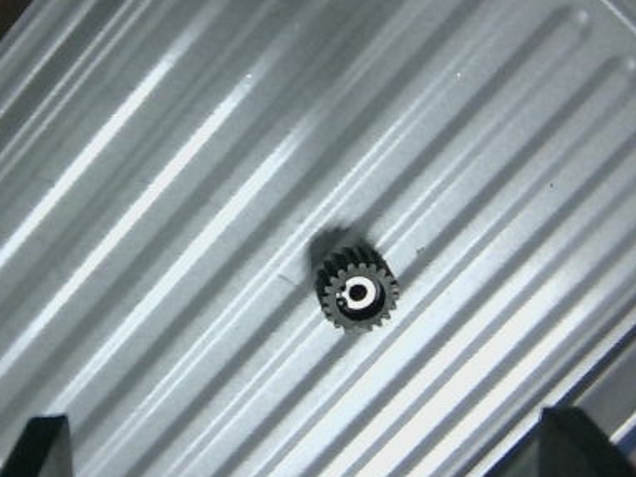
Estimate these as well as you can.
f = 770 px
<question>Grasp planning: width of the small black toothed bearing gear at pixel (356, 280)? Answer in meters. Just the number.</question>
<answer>0.021</answer>
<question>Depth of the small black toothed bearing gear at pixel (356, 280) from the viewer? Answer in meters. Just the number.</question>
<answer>0.208</answer>
